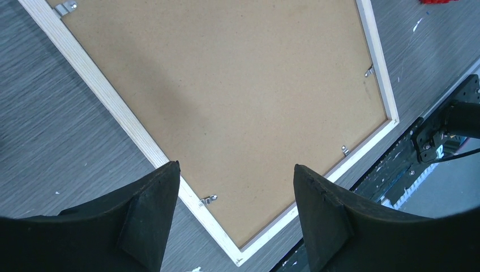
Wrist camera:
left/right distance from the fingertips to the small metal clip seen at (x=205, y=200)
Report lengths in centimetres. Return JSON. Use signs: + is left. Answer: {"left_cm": 4}
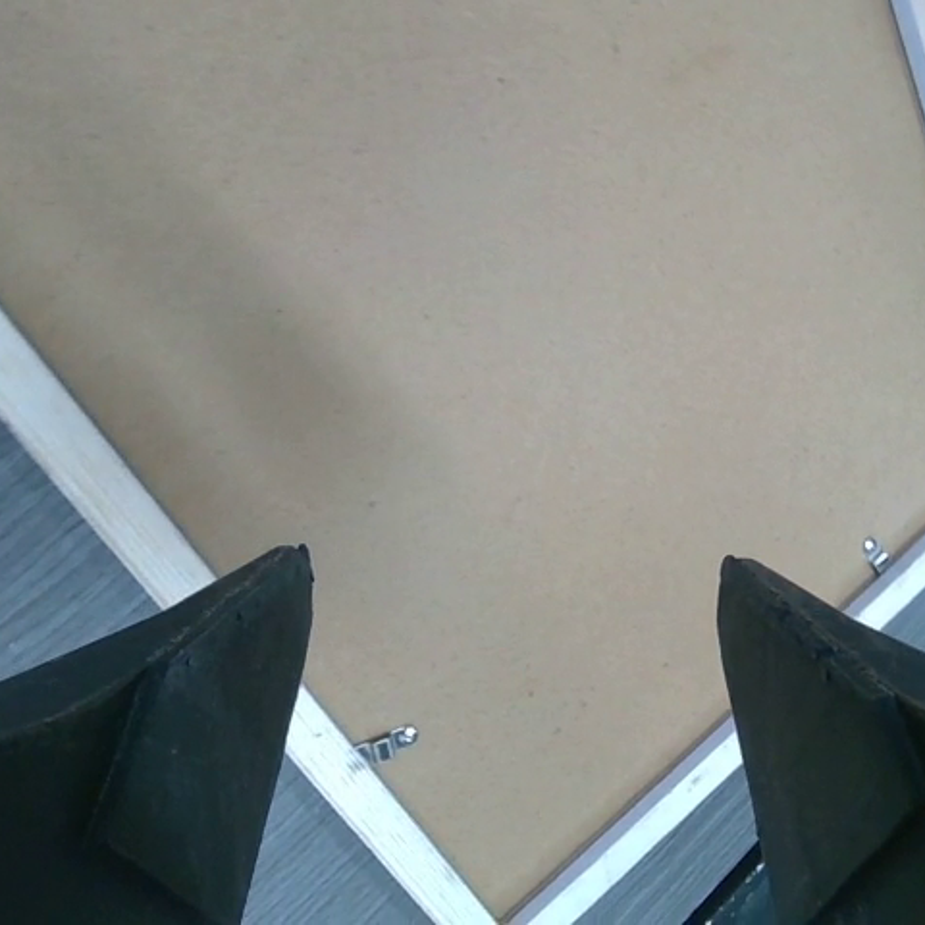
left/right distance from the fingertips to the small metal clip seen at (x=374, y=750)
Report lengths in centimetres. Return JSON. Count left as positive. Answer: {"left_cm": 5}
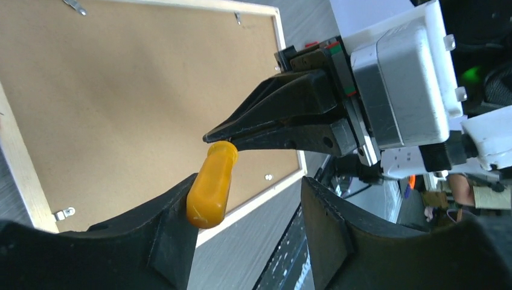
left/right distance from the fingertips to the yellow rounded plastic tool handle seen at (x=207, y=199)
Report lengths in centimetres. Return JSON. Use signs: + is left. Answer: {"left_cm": 2}
